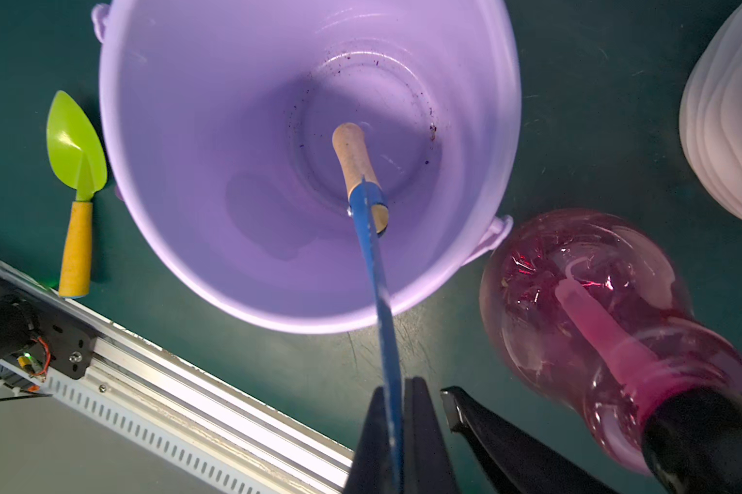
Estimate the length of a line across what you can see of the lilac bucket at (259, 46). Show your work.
Physical size ≈ 20.8 cm
Edges: (105, 140), (516, 140)
Size in pixels = 516 − 105 = 411 px
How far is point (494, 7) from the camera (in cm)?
14.3
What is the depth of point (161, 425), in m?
0.425
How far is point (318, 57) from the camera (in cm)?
30.6
